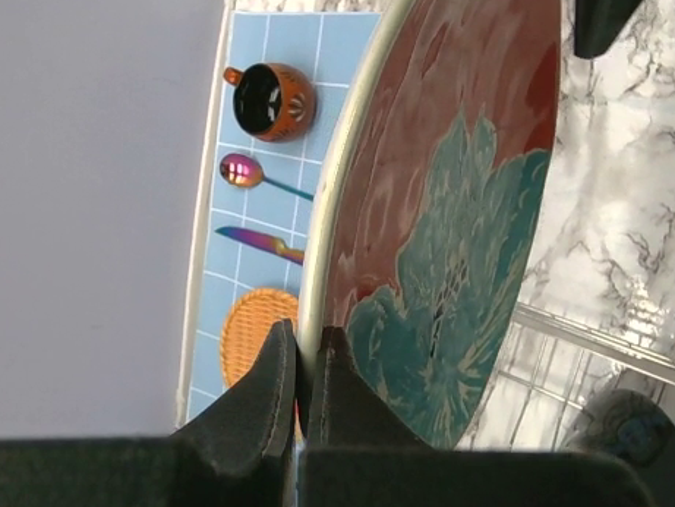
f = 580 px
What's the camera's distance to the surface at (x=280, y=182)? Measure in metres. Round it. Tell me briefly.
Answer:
Estimated at 0.66 m.
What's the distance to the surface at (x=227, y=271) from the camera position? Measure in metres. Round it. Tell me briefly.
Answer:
It's roughly 0.73 m from the lens.
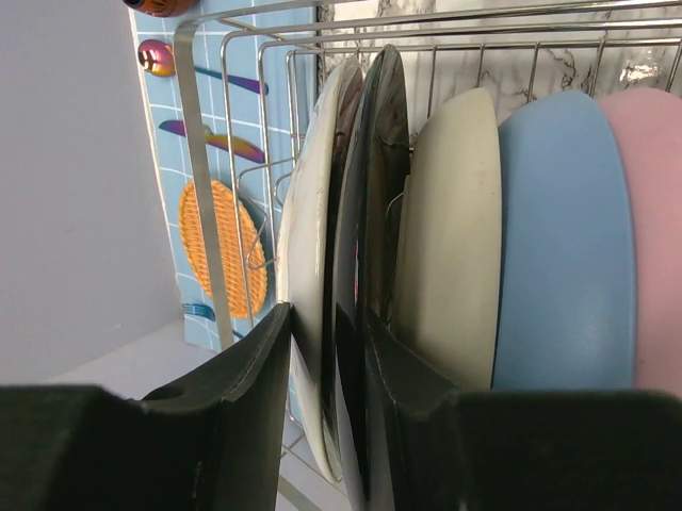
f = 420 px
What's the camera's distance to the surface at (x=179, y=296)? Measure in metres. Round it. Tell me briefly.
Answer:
Estimated at 0.73 m.
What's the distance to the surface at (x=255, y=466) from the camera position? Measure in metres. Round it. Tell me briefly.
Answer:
It's roughly 0.08 m from the lens.
